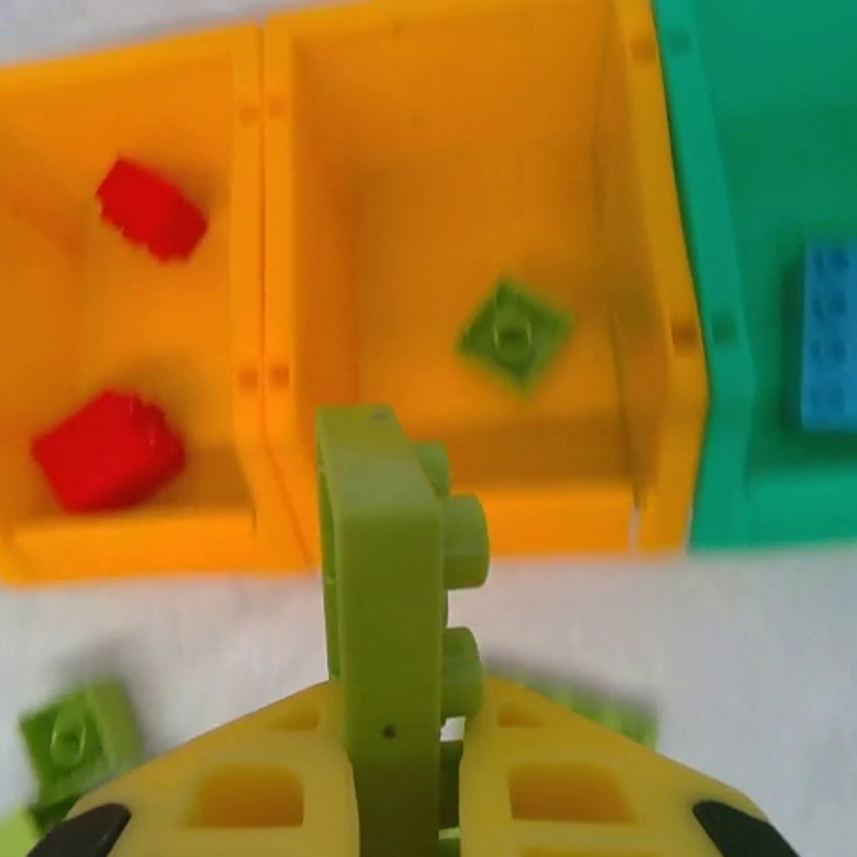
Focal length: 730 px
<question>Hit the red studded plastic brick at (x=112, y=454) sideways toward the nearest side edge of the frame. Which way is that, right or left?</question>
<answer>Left.</answer>
<question>Would the claim 'the red studded plastic brick at (x=112, y=454) sits to the left of the small blue plastic brick at (x=856, y=279) from the camera's view' be accurate?</question>
<answer>Yes.</answer>
<question>If a horizontal line swept up the image from its bottom edge, which would it touch first, the thin lime green lego at (x=406, y=540) or the small blue plastic brick at (x=856, y=279)?</question>
<answer>The thin lime green lego.</answer>
<question>In a swap of the thin lime green lego at (x=406, y=540) and the small blue plastic brick at (x=856, y=279), is the small blue plastic brick at (x=856, y=279)'s trip across the image toward the right or left?</question>
<answer>Left.</answer>
<question>If a loop walks image rows from top to bottom, which of the small blue plastic brick at (x=856, y=279) or the red studded plastic brick at (x=112, y=454) does it hit last?</question>
<answer>The red studded plastic brick.</answer>
